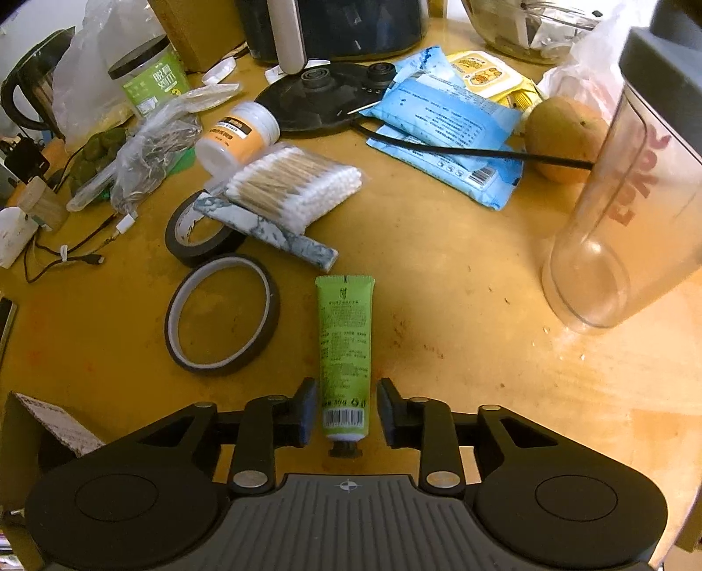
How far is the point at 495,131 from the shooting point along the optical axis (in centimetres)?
20.3

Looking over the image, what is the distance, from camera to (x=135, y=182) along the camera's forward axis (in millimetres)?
269

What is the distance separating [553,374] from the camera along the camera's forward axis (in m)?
0.170

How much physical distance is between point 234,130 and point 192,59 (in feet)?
1.060

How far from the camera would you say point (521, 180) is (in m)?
0.221

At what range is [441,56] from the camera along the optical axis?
0.812 feet

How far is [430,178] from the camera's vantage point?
9.14 inches

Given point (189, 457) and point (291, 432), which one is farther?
point (291, 432)

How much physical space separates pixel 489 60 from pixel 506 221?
18.4 cm

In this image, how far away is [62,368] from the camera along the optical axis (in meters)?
0.223

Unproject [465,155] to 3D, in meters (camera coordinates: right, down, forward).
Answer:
(0.085, -0.117, 0.210)

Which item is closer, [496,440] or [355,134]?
[496,440]

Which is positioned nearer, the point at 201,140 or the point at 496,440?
the point at 496,440

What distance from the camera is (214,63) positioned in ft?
1.289

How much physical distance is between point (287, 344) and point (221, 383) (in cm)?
4.9

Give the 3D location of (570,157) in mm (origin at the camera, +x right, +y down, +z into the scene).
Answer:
(156, -113, 176)

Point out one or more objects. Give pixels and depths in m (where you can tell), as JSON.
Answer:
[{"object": "green tube", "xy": [344, 352], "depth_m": 0.167}, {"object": "amber tape ring", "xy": [222, 313]}, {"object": "marbled strip", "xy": [268, 234], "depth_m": 0.204}]

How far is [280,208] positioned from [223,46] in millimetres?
449
